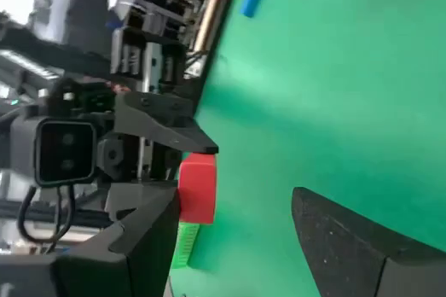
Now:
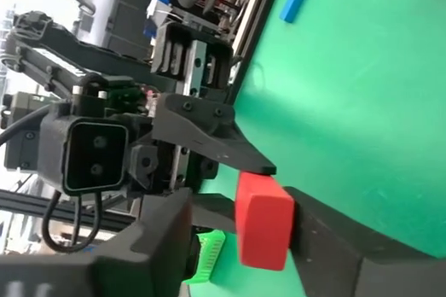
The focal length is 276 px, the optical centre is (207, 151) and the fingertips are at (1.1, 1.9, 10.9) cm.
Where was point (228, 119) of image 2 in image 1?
[185, 111]
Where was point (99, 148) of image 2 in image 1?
[68, 145]
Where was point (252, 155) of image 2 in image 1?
[199, 139]
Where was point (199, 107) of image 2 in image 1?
[156, 102]
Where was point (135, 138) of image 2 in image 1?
[101, 134]
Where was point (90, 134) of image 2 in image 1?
[58, 132]
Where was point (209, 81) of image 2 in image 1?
[167, 78]
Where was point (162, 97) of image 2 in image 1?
[120, 95]
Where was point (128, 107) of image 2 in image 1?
[99, 108]
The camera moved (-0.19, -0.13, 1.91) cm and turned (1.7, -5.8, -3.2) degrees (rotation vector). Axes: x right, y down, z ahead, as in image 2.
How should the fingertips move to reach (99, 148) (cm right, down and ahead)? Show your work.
Match in image 1: (68, 145)
Lens distortion: small
With the camera's turn undone = (68, 145) rotated by (-1.7, 5.8, 3.2) degrees = (102, 147)
Shift in x = 102 − 99 = 3 px, too small to triangulate
Estimated depth ≈ 18.5 cm
Right of the camera = (x − centre x) × depth ÷ focal length = (99 − 207) × 18.5 ÷ 276 = -7.2 cm
Down from the camera = (y − centre y) × depth ÷ focal length = (148 − 151) × 18.5 ÷ 276 = -0.2 cm
From the fingertips = (right, down, depth) − fingertips = (-7.2, -0.2, 18.5) − (1.1, 1.9, 10.9) = (-8.3, -2.1, 7.6) cm
Is that point where the fingertips would close? no
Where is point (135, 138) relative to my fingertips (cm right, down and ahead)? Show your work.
Match in image 1: (101, 134)
Lens distortion: small
With the camera's turn undone = (101, 134) rotated by (-1.7, 5.8, 3.2) degrees = (133, 138)
Shift in x = 133 − 135 = -2 px, too small to triangulate
Estimated depth ≈ 20.2 cm
Right of the camera = (x − centre x) × depth ÷ focal length = (135 − 207) × 20.2 ÷ 276 = -5.3 cm
Down from the camera = (y − centre y) × depth ÷ focal length = (138 − 151) × 20.2 ÷ 276 = -1.0 cm
From the fingertips = (right, down, depth) − fingertips = (-5.3, -1.0, 20.2) − (1.1, 1.9, 10.9) = (-6.4, -2.9, 9.3) cm
Is that point where the fingertips would close? no
